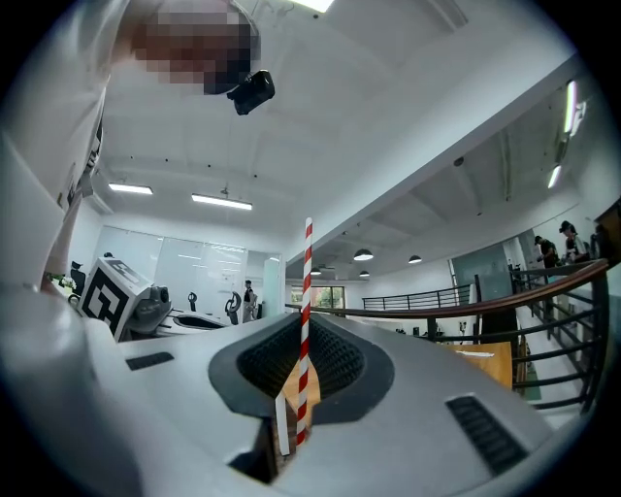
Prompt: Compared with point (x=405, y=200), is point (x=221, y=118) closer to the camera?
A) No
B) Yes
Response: B) Yes

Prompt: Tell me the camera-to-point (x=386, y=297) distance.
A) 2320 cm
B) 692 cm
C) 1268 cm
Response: B) 692 cm

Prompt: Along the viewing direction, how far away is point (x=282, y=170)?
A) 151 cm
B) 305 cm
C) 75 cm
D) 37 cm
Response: B) 305 cm

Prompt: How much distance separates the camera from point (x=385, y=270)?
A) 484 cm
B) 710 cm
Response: B) 710 cm

